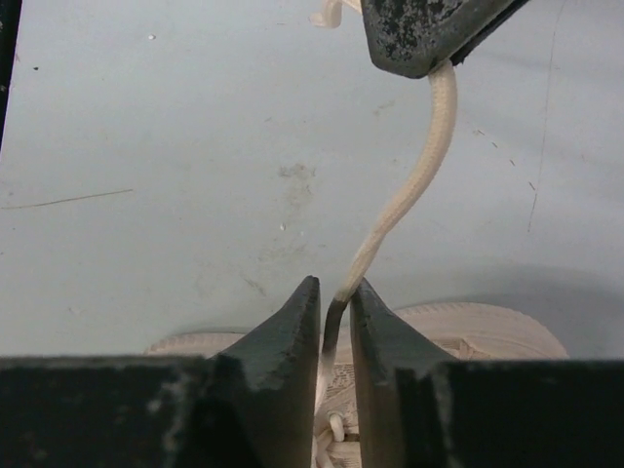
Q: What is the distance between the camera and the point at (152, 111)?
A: 24.2cm.
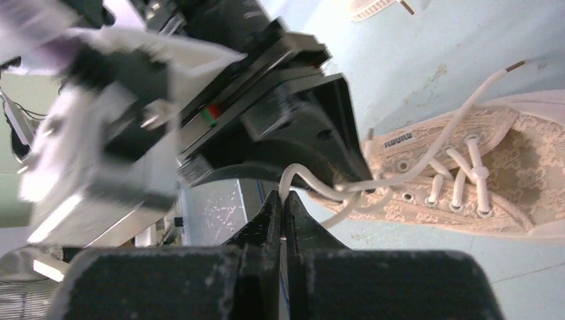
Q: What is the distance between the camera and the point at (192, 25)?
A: 12.8cm.
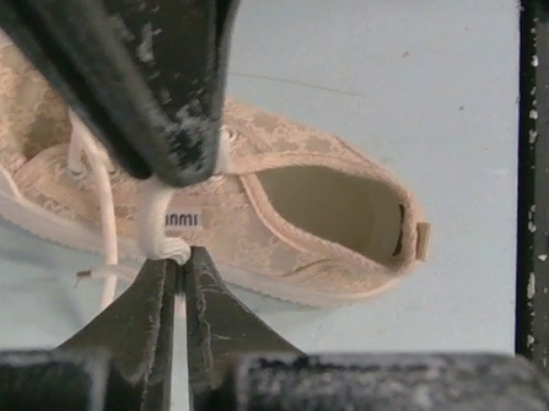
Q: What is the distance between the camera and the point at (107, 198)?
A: 21.8cm.
